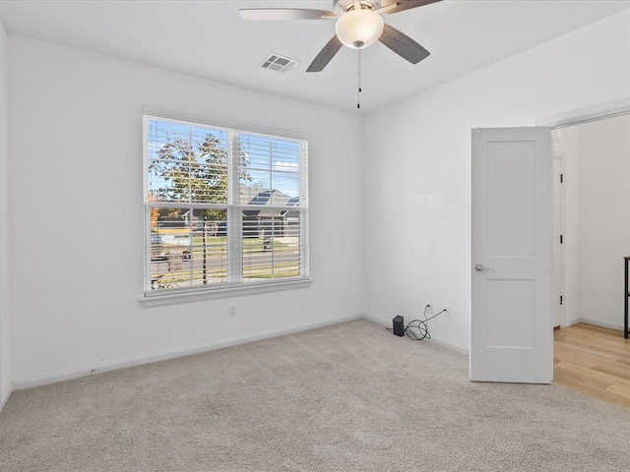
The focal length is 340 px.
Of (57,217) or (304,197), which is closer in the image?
(57,217)

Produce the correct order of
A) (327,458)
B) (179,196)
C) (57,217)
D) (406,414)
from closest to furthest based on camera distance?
(327,458) → (406,414) → (57,217) → (179,196)

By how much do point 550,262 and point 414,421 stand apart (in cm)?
173

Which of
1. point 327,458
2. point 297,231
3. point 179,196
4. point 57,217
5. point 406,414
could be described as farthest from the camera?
point 297,231

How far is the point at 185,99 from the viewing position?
344 centimetres

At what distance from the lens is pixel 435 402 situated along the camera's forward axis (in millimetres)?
2525

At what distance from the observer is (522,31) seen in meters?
2.70

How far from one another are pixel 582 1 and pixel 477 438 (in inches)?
118

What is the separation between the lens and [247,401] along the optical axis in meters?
2.57

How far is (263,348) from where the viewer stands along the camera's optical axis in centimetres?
365

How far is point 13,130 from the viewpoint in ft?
8.90

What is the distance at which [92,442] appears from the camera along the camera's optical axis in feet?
6.86

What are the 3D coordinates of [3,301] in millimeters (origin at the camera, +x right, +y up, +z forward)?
(-2372, -498, 2576)

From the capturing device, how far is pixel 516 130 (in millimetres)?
2828

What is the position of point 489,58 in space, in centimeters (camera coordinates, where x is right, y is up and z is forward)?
(162, 165, 314)

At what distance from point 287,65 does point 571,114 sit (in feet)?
8.11

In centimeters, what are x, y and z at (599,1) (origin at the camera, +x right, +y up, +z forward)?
(196, 162, 233)

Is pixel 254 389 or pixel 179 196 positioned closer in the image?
pixel 254 389

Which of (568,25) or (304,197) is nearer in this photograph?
(568,25)

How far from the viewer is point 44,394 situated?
8.75 feet

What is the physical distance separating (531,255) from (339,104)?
9.17 ft

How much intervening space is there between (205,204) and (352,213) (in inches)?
80.2

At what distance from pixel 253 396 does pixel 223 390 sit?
271mm
